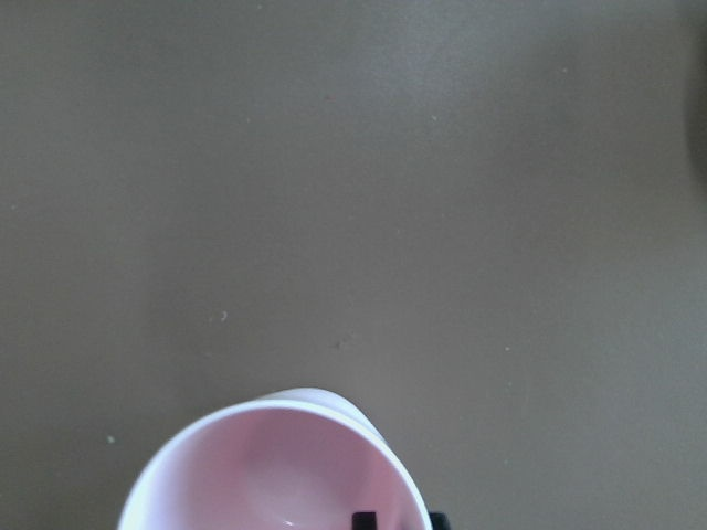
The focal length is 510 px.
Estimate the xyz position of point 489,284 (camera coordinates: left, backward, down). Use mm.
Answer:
(-55, -209, 9)

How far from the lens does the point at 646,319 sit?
0.682ft

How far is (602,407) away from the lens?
205mm

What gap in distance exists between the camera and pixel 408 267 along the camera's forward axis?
0.687 ft

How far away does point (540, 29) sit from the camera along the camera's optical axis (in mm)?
217

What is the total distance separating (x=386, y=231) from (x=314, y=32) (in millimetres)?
90

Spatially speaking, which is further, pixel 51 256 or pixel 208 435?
pixel 51 256

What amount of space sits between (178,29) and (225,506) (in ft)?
0.636

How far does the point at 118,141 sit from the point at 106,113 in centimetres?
1.4

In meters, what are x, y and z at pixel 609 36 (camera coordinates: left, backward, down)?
(-0.108, -0.216, -0.096)

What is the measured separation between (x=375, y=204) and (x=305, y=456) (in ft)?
0.344

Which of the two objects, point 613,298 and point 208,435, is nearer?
point 208,435

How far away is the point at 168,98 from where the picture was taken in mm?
215

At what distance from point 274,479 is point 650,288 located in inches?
6.70

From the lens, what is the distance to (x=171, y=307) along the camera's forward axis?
208mm

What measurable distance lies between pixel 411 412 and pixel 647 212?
12.8 centimetres

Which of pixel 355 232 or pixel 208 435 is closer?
pixel 208 435

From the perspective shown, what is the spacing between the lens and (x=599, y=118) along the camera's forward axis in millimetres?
214

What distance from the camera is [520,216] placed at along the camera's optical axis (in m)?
0.211

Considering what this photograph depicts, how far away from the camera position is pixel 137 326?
20.8 centimetres

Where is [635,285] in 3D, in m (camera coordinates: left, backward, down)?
(-0.115, -0.209, 0.009)
